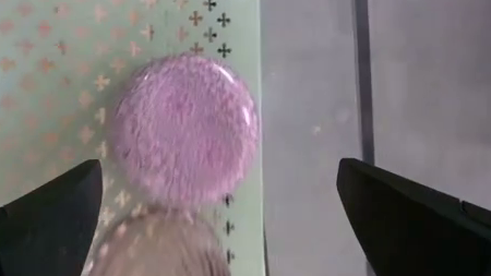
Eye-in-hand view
Check whether the width of the squat lilac patterned holder at column 187, row 134 is under 10 centimeters. -> Yes
